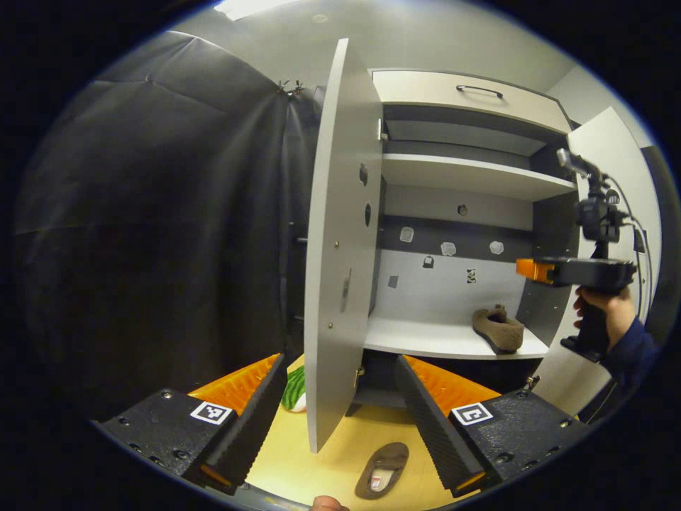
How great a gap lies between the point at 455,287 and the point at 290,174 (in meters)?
0.780

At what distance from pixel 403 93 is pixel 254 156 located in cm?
54.1

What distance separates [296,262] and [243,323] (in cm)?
33.7

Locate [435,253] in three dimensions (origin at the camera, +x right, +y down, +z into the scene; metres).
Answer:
(0.269, -0.006, 0.604)

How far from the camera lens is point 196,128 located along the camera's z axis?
1.378 ft

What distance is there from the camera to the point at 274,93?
2.349 feet

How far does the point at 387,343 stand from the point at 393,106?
60.5 centimetres

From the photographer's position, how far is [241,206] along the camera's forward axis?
0.658 meters

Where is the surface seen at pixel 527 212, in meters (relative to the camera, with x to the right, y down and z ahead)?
(0.549, -0.146, 0.490)

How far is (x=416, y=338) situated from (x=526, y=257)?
1.422 feet

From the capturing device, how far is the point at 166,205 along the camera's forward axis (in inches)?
15.94

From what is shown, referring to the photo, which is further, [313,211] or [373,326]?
[373,326]

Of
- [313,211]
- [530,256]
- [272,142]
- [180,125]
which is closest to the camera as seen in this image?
[313,211]

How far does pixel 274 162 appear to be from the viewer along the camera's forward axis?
807 millimetres

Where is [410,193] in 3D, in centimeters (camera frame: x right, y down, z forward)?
(19.8, -20.1, 60.2)

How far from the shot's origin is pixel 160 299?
416mm

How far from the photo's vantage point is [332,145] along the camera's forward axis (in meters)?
0.186

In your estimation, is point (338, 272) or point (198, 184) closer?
point (338, 272)

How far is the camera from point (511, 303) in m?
0.537

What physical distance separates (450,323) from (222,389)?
0.611 meters

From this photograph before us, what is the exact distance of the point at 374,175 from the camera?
1.153ft

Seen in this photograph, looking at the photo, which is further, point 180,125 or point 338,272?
point 180,125

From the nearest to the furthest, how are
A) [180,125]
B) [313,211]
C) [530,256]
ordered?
[313,211] → [180,125] → [530,256]
